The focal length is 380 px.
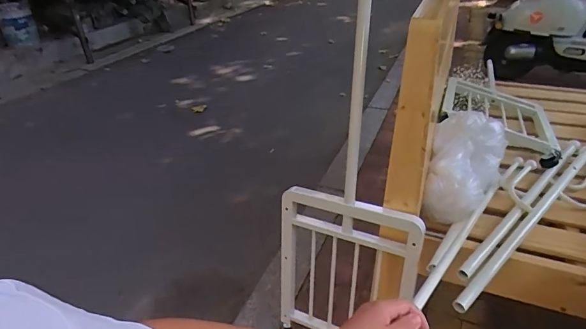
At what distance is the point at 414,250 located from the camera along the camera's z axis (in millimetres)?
853

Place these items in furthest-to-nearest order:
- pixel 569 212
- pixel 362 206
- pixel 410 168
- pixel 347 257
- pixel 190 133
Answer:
pixel 190 133 → pixel 347 257 → pixel 569 212 → pixel 362 206 → pixel 410 168

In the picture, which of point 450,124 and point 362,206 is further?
point 450,124

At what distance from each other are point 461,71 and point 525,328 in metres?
1.010

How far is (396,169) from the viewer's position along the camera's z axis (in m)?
0.826

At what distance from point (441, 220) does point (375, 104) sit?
6.336 ft

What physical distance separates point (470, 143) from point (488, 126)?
89 millimetres

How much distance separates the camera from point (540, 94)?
5.592ft

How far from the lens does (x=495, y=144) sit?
106.4 centimetres

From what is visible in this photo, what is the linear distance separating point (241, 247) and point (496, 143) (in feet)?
4.100

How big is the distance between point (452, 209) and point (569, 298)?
0.994ft

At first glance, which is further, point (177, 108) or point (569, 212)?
point (177, 108)

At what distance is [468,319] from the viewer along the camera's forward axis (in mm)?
1210

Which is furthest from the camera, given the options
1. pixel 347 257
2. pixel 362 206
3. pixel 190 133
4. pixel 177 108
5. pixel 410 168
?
pixel 177 108

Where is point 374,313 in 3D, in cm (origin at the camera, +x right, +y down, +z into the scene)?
(10.5, 19.3, 49.7)

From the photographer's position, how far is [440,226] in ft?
3.052

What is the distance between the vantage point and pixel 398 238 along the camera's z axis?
0.874 m

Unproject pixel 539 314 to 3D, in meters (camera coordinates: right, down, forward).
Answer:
(0.722, 0.439, 1.126)

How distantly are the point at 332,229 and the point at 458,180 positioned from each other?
32.2 centimetres

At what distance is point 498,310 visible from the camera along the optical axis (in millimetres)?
1180

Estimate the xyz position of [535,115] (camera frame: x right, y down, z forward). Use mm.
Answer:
(895, -183, 1417)

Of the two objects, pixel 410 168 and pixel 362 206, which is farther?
pixel 362 206

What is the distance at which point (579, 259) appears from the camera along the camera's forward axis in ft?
2.809
